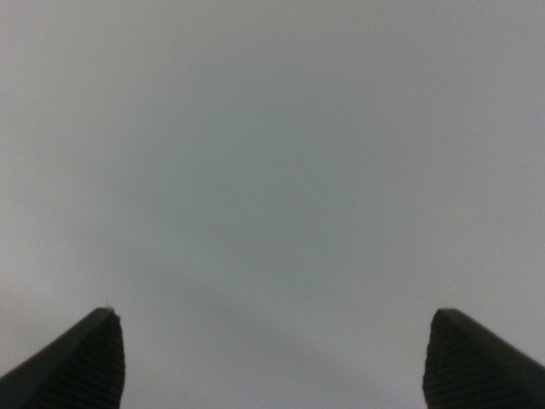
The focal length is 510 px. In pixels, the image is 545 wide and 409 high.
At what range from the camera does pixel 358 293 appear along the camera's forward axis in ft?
1.336

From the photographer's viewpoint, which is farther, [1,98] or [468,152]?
[1,98]

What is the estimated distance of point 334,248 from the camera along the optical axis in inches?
16.18

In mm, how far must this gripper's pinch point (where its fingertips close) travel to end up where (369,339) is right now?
305

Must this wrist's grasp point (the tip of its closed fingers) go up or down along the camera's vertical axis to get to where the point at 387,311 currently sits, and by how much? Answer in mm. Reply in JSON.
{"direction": "down", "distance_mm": 51}

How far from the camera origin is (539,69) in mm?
422

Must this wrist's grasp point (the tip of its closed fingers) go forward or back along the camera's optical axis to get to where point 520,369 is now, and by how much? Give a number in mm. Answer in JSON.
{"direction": "back", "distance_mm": 27}

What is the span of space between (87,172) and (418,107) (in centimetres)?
28.6

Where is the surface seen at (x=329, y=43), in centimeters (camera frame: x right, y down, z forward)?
(4.7, -13.3, 43.1)

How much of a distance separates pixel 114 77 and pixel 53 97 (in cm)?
6.1

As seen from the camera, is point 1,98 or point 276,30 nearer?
point 276,30

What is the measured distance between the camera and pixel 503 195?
41.5 cm

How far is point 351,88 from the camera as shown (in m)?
0.429

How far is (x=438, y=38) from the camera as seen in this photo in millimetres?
428

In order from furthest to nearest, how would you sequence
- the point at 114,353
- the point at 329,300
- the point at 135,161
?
the point at 135,161
the point at 329,300
the point at 114,353

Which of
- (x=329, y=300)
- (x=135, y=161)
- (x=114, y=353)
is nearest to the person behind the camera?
(x=114, y=353)

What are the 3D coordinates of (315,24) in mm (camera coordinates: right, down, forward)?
(35, -150, 432)

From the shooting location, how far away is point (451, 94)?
425mm

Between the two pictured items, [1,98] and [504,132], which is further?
[1,98]

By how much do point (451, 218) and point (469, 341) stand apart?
327 mm

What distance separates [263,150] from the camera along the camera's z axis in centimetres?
42.7

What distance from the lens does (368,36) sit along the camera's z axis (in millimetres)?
430

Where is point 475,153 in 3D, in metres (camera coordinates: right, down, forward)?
(0.161, -0.040, 0.420)

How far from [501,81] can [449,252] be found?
0.144m

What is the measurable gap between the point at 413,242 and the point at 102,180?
26.7cm

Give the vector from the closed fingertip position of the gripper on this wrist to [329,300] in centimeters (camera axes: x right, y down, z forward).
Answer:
(4.4, 4.3, 28.7)
